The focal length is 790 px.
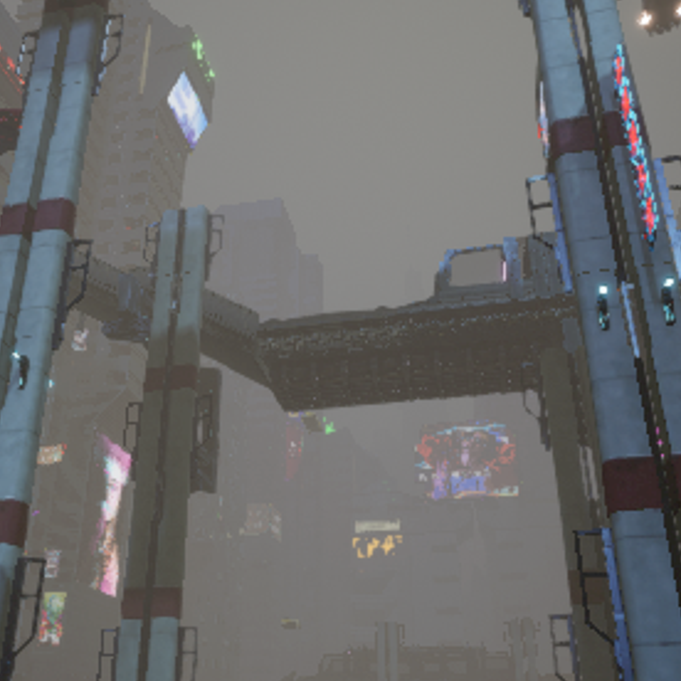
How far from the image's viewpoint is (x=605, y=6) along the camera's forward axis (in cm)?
2215

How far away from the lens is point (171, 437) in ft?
100

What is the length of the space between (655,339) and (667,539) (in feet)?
14.0

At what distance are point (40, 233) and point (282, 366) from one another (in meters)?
13.7

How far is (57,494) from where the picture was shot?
69176 mm

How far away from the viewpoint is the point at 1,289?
2149 centimetres

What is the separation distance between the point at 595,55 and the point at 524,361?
13.7 meters

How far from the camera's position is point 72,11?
2728 centimetres

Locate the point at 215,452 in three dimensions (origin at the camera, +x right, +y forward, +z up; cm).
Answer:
(-604, 3714, -552)

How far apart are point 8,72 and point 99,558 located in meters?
44.3

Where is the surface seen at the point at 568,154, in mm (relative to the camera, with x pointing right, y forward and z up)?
(5511, 20028, 4436)

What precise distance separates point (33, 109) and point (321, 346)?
46.8 ft

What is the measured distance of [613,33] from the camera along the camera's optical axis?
71.0ft

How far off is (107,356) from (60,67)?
52.3 m

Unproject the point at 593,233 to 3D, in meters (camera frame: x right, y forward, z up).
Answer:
(5.79, 18.85, 2.38)

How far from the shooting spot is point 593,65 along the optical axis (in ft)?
70.3

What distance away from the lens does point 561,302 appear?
104ft

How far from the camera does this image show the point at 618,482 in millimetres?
15956
